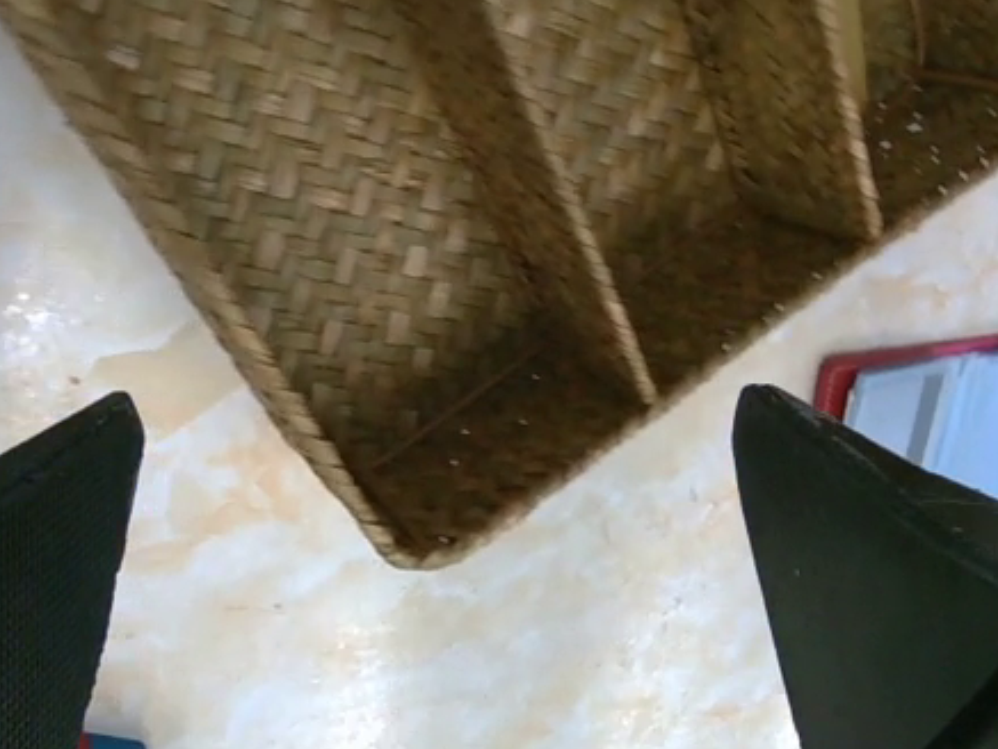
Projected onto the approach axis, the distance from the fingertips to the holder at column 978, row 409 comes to 14.7 centimeters.
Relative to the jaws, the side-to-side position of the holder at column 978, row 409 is 22.7 centimeters to the right.
